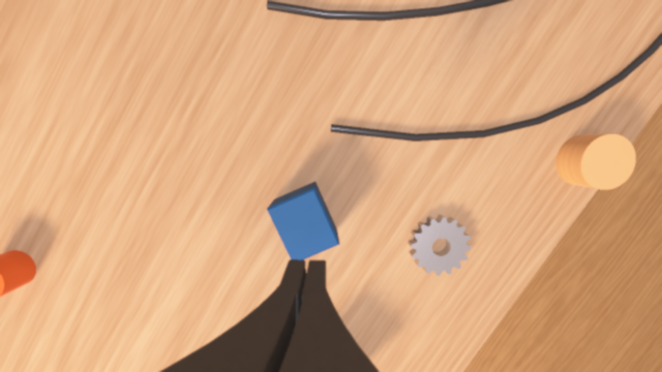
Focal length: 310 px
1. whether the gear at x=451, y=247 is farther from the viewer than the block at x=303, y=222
yes
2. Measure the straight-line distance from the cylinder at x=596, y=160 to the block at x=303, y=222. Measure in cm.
In the real scene, the cylinder at x=596, y=160 and the block at x=303, y=222 are separated by 18.5 cm, point to point.
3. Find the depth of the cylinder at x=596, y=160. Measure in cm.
The distance from the camera to the cylinder at x=596, y=160 is 19.6 cm.
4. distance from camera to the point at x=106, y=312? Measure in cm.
Seen from the camera, the point at x=106, y=312 lies at a depth of 22.3 cm.
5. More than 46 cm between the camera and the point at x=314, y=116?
no
